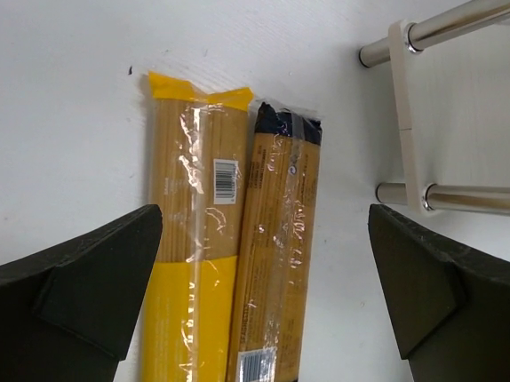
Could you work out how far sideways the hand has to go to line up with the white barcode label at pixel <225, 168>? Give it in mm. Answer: left by 37 mm
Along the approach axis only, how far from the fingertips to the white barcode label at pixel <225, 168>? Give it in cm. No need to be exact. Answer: 11 cm
